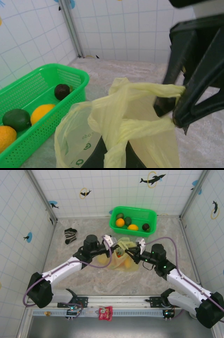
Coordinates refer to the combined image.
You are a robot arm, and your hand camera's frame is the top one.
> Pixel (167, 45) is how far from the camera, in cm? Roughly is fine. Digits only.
63
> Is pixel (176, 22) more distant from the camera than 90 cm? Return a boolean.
False
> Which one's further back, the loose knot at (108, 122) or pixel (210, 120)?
pixel (210, 120)
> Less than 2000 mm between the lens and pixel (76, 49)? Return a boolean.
True
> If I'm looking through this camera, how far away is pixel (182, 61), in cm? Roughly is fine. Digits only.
11
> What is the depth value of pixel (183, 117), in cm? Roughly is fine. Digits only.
9
